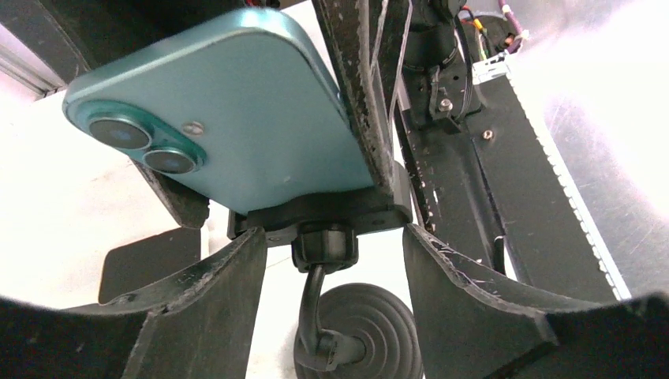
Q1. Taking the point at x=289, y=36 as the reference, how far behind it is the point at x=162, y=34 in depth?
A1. Around 0.062 meters, I think.

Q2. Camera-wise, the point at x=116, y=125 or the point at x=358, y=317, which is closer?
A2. The nearer one is the point at x=116, y=125.

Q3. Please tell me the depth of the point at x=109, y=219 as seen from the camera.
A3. Looks like 0.470 meters.

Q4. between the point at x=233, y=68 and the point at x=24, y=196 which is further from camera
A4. Probably the point at x=24, y=196.

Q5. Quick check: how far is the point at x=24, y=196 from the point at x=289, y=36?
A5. It comes to 0.709 meters.

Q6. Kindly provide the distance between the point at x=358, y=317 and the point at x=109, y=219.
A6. Straight line: 0.383 meters.

